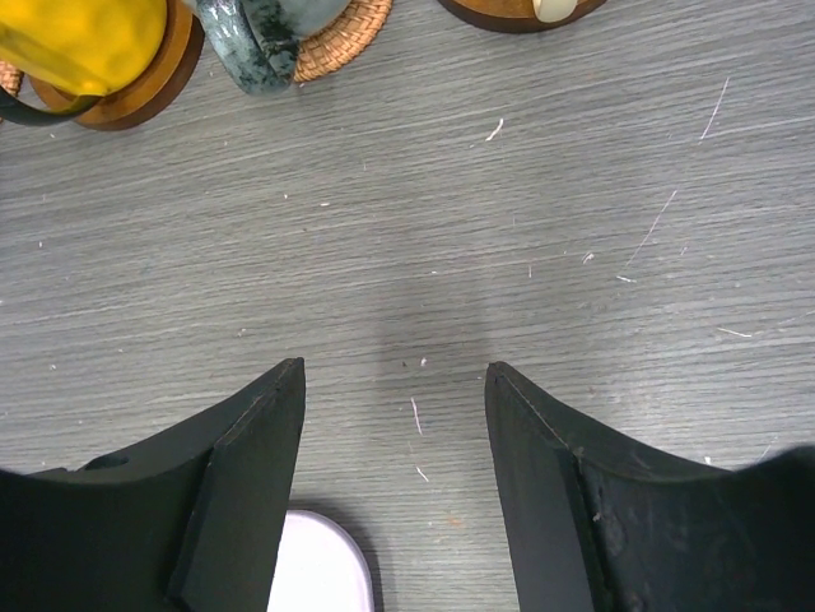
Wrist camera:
Measured along the approach axis, the fingertips are short of the yellow cup at (x=89, y=47) by 160 mm.
Straight-line range from the fingertips to the blue mug at (x=242, y=41): 127 mm.
To reach the yellow cup at (x=89, y=47), the hand has to go left.
